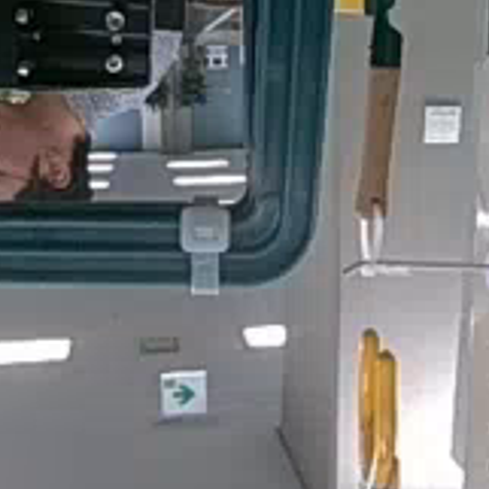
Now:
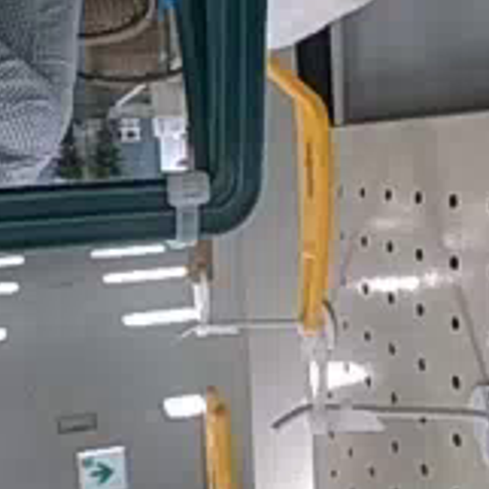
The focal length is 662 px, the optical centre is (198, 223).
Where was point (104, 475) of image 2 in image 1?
[186, 396]
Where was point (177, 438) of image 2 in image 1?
[262, 367]
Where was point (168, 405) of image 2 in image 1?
[248, 334]
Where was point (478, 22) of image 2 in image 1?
out of view
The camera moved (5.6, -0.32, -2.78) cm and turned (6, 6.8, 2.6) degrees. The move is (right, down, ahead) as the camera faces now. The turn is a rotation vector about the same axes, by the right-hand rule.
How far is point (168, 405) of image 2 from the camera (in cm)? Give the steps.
Same point in image 1: (248, 334)
Lens distortion: small
Corrected for the turn = (248, 334) rotated by (-6, -6.8, -2.6) degrees = (176, 406)
Shift in x = 176 - 168 = 8 px, too small to triangulate
Depth by eye ≈ 372.6 cm
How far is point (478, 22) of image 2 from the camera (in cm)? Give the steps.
Same point in image 1: out of view, so can't triangulate
Depth by eye ≈ 32.3 cm
